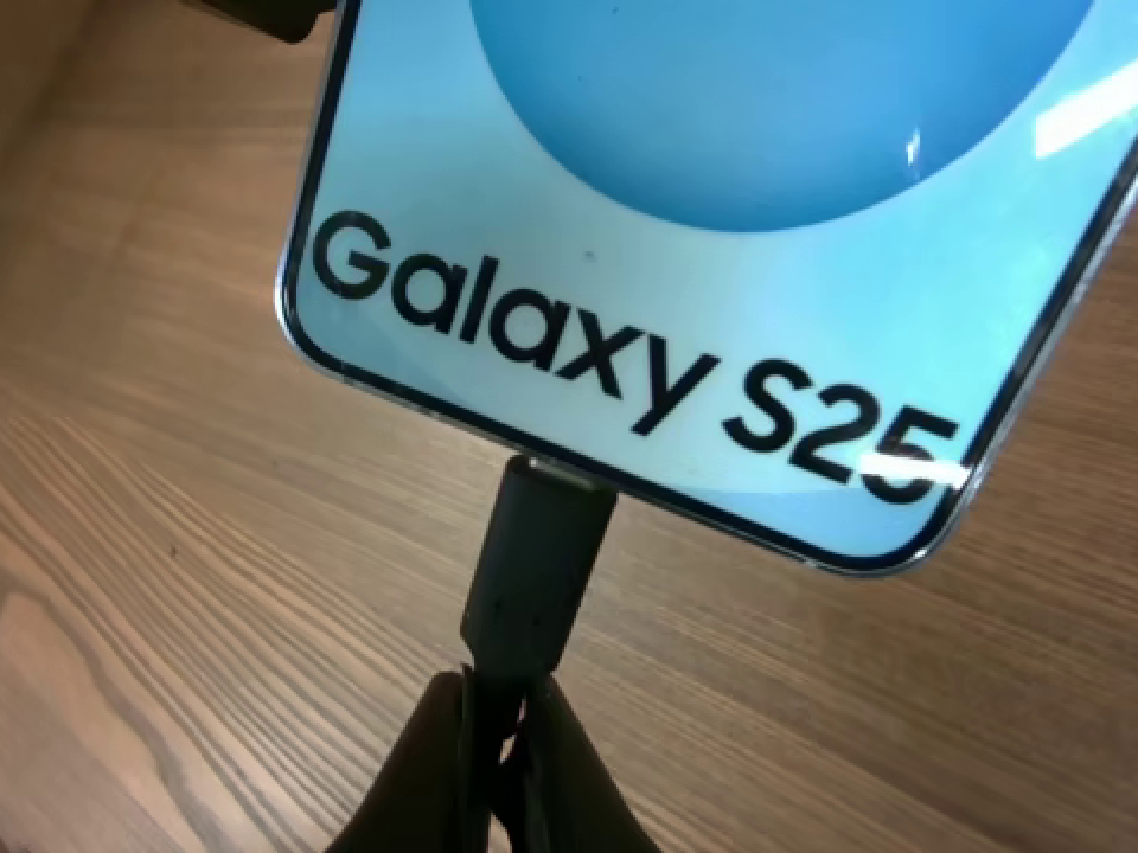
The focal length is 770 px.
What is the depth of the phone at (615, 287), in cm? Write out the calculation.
True span ≈ 7.2 cm
Edges: (278, 287), (1084, 287)
Span in pixels = 1084 − 278 = 806 px
Distance = focal length × true span / span in pixels = 770 × 7.2 / 806 = 6.9 cm
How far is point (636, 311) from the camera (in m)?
0.07
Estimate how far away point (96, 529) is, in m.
0.49
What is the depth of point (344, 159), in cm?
7.5
